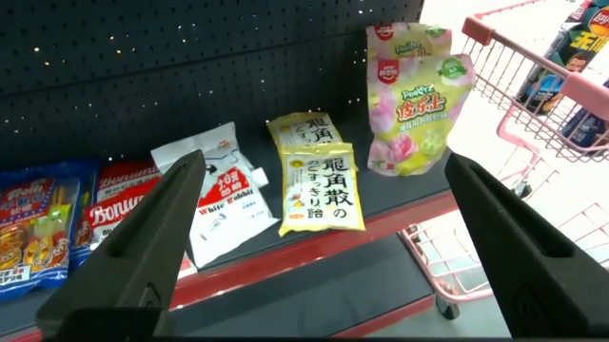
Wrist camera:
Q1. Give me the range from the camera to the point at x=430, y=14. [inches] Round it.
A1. Somewhere near 26 inches.

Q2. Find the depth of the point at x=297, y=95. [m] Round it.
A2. Its depth is about 0.66 meters.

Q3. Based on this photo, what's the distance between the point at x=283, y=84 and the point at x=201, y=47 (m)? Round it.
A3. ~0.17 meters

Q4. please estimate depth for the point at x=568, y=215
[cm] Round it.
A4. About 117 centimeters.

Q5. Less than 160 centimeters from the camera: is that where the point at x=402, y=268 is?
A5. Yep

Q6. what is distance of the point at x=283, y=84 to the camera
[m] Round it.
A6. About 0.63 meters.

